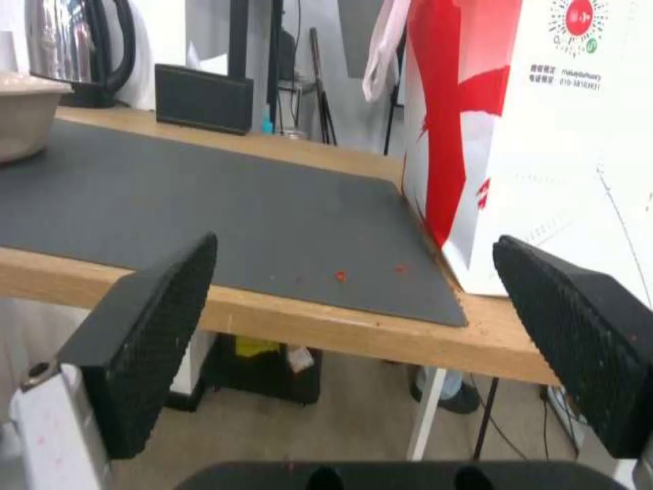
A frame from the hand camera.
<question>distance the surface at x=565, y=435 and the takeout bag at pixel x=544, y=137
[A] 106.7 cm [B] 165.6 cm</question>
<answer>B</answer>
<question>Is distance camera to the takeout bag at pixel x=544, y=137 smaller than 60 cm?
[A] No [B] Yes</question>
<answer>B</answer>
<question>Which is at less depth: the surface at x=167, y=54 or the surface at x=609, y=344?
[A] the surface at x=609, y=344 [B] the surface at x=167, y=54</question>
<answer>A</answer>
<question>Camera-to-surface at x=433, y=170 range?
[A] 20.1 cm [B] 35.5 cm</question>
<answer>B</answer>
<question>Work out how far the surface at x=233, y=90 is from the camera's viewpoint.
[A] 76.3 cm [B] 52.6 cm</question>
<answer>A</answer>
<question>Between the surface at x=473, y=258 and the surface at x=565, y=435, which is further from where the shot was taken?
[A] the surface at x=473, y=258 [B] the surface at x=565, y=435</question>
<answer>B</answer>
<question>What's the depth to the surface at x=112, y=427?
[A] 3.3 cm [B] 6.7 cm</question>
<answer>B</answer>
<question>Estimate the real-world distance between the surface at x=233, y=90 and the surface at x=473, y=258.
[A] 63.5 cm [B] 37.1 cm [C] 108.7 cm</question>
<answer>A</answer>
